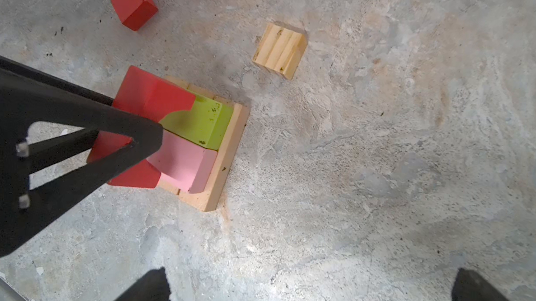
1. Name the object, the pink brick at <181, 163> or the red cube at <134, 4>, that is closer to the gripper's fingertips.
the pink brick
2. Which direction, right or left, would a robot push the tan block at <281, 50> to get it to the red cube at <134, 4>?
left
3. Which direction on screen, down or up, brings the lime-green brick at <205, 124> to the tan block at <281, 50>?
up
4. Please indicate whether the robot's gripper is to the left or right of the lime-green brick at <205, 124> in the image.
right
